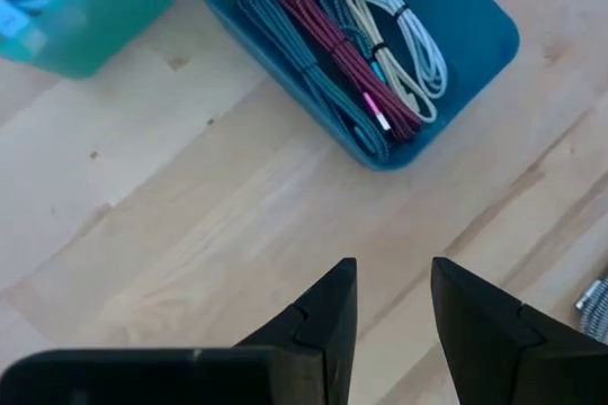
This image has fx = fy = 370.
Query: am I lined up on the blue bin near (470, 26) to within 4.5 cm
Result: No.
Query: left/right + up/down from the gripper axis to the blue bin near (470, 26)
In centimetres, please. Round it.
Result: right 6, up 9
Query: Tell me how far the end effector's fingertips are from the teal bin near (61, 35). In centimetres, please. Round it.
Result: 25
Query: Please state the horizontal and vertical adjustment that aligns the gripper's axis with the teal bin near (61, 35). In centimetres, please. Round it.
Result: left 19, up 8
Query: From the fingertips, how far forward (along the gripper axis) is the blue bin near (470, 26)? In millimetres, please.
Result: 172
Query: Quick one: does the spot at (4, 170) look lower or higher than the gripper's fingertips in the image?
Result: Higher.
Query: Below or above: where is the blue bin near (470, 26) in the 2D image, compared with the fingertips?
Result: Above.
